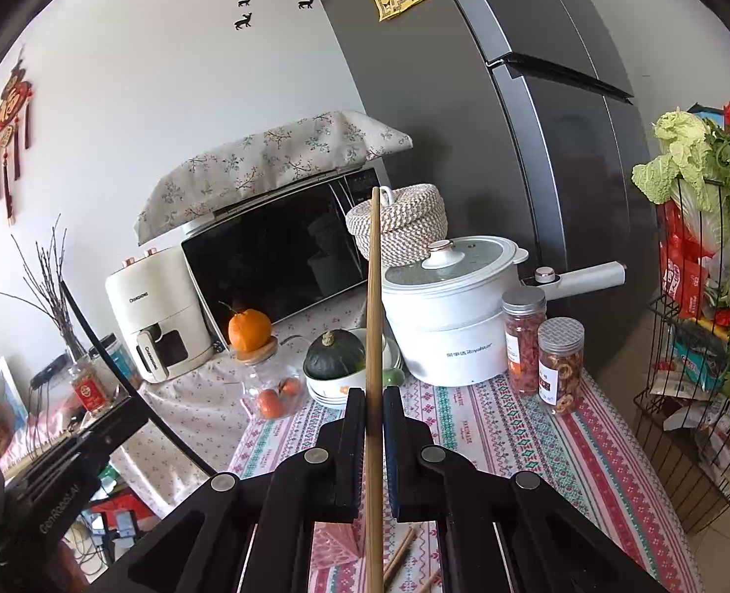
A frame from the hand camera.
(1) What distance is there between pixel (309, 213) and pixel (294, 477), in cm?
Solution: 60.6
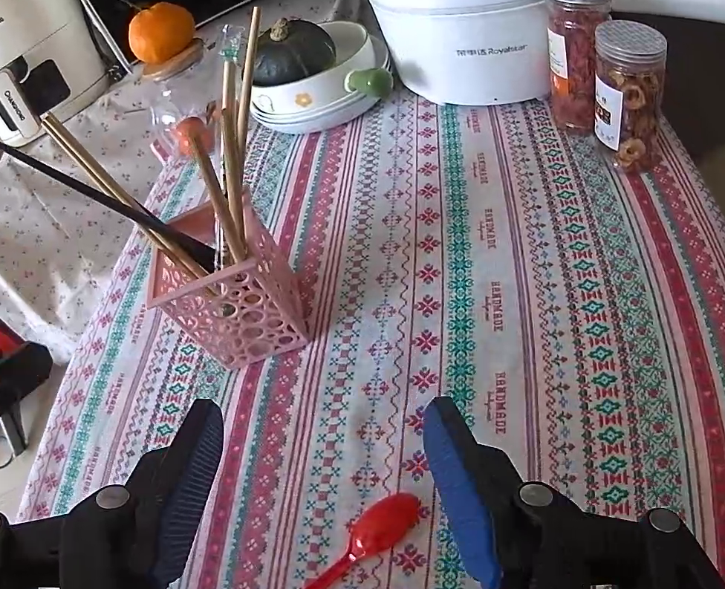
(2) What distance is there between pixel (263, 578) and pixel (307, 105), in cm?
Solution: 41.8
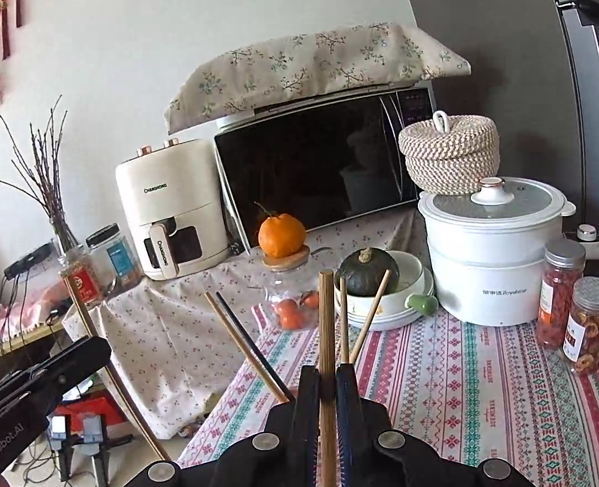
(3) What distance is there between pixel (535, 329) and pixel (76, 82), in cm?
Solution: 129.3
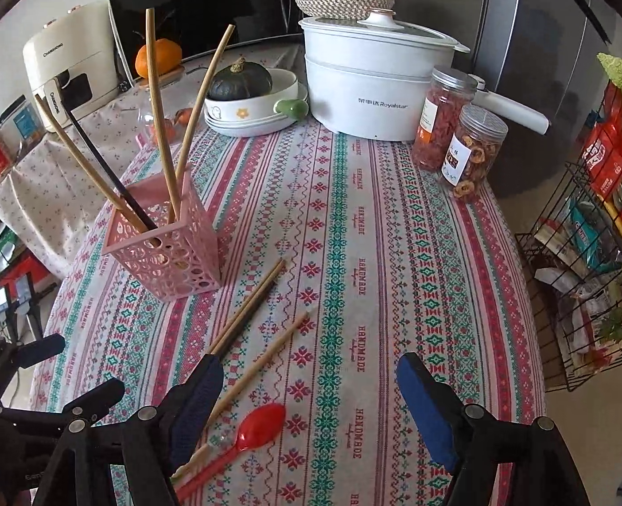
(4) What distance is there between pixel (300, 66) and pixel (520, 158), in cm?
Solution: 68.0
